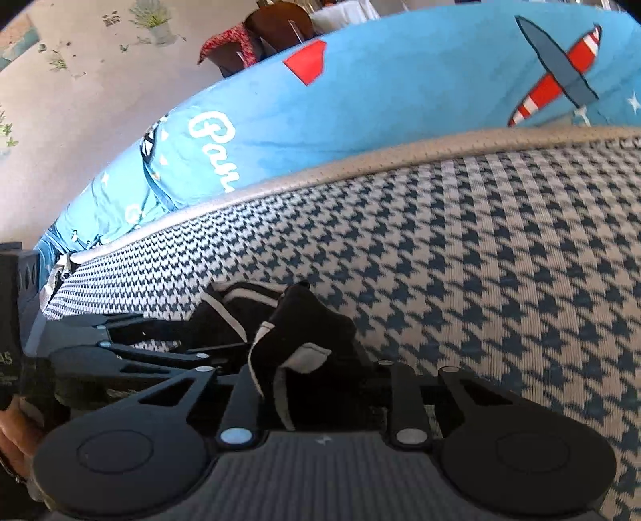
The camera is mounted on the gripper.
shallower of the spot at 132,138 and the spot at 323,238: The spot at 323,238.
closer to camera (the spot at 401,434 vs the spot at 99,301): The spot at 401,434.
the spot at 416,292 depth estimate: 7.5 inches.
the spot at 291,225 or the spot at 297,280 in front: The spot at 297,280.
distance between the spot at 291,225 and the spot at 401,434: 10.5 inches.
